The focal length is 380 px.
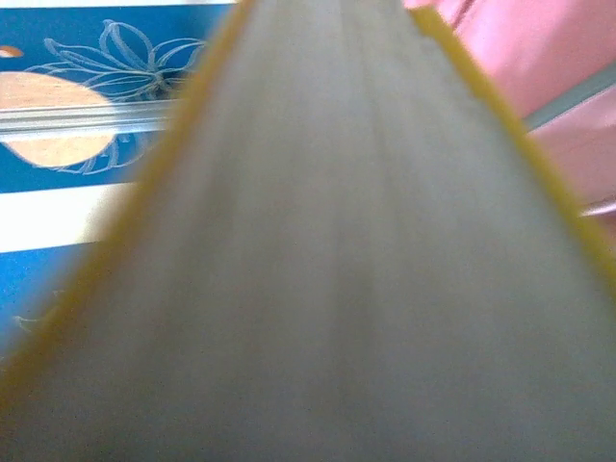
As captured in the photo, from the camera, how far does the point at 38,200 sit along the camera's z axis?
2.220 ft

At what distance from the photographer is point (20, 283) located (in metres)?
0.650

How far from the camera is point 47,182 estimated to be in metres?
0.684

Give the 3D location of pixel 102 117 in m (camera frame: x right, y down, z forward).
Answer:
(-0.377, -0.210, 0.695)

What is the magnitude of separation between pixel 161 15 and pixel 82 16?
96 millimetres

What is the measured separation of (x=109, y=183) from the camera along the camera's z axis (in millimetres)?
709

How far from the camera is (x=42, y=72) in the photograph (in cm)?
57.5

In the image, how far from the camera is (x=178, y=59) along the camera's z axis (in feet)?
1.935

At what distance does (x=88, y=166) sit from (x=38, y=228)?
0.140m

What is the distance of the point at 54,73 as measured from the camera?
58.2 cm

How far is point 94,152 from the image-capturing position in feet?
2.321

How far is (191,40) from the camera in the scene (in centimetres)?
55.2

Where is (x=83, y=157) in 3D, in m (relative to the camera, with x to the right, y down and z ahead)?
(-0.417, -0.138, 0.702)

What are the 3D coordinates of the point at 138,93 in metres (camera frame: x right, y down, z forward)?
(-0.302, -0.247, 0.676)
